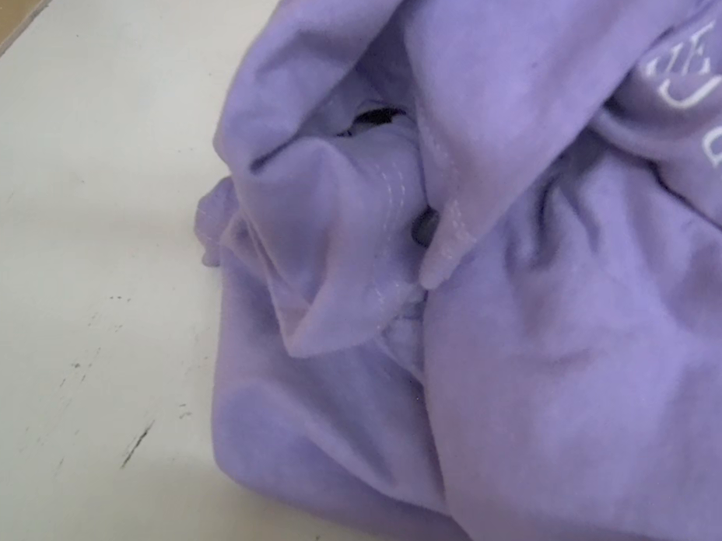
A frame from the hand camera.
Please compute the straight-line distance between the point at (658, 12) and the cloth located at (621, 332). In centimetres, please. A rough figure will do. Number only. 6
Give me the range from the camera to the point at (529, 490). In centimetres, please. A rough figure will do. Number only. 10
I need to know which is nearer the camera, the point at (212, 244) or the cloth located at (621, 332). cloth located at (621, 332)
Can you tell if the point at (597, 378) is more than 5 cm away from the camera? yep
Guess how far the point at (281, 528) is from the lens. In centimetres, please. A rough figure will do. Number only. 14
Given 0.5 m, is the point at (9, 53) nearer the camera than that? yep
